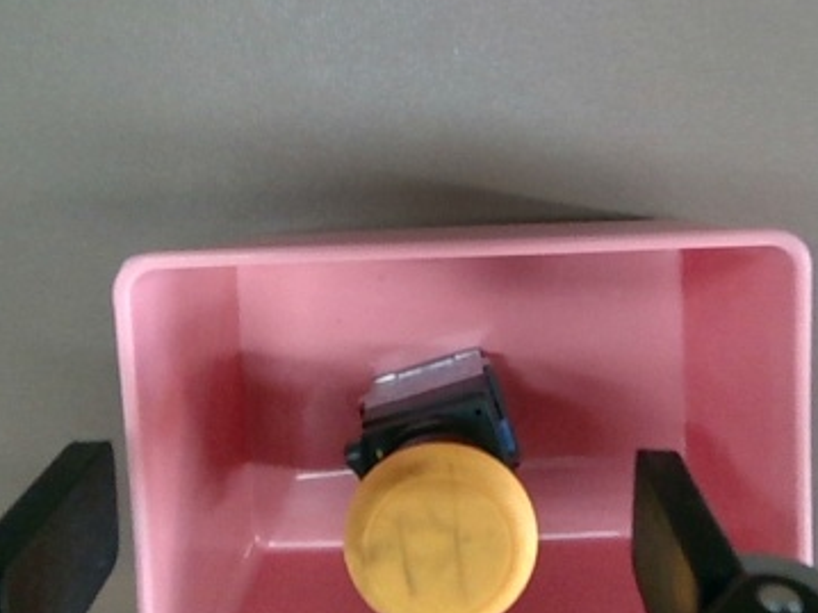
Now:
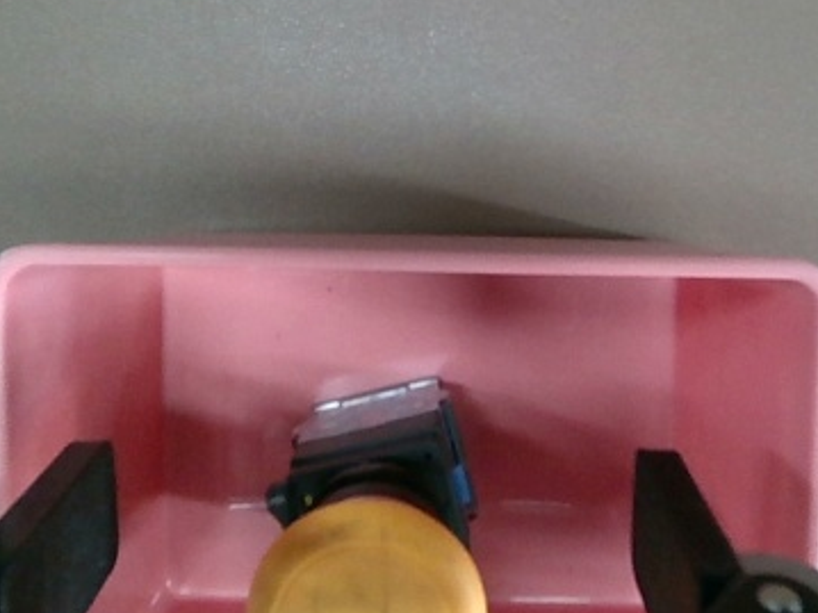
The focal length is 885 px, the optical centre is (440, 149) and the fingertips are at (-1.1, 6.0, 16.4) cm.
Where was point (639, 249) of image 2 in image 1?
[645, 227]
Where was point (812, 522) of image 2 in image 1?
[799, 458]
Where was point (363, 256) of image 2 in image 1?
[407, 247]
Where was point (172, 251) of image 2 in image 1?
[245, 253]
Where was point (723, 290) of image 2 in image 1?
[718, 258]
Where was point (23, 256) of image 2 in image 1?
[141, 263]
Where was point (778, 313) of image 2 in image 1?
[763, 275]
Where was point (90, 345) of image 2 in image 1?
[189, 334]
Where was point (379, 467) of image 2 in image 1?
[438, 422]
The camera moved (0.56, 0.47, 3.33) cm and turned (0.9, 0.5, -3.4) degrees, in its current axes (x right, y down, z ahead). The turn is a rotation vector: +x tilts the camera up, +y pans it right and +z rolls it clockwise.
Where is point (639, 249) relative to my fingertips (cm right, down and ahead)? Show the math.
In image 1: (645, 227)
Lens distortion: small
Without the rotation = (645, 227) rotated by (-0.9, -0.5, 3.4) degrees = (632, 253)
Shift in x = 632 - 639 = -7 px, too small to triangulate
Depth by eye: about 20.9 cm
Right of the camera = (x - centre x) * depth / focal length = (639 - 440) * 20.9 / 885 = 4.7 cm
Down from the camera = (y - centre y) * depth / focal length = (249 - 149) * 20.9 / 885 = 2.4 cm
From the fingertips = (right, down, depth) - fingertips = (4.7, 2.4, 20.9) - (-1.1, 6.0, 16.4) = (5.8, -3.6, 4.5) cm
Between the fingers? no
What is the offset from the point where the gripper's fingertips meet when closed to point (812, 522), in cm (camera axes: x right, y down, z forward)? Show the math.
In image 1: (799, 458)
Lens distortion: small
Without the rotation = (799, 458) rotated by (-0.9, -0.5, 3.4) degrees = (773, 493)
Shift in x = 773 - 812 = -39 px
Pixels from centre = 773 - 440 = 333 px
Depth = (focal length * move right - pixels from centre * move ahead) / shift = (885 * 0.56 - 333 * 3.33) / (-39) = (495.6 - 1108.89) / (-39) = -613.29 / (-39) = 15.7 cm
Right of the camera = (x - centre x) * depth / focal length = (812 - 440) * 15.7 / 885 = 6.6 cm
Down from the camera = (y - centre y) * depth / focal length = (522 - 149) * 15.7 / 885 = 6.6 cm
From the fingertips = (right, down, depth) - fingertips = (6.6, 6.6, 15.7) - (-1.1, 6.0, 16.4) = (7.7, 0.6, -0.7) cm
Between the fingers? no
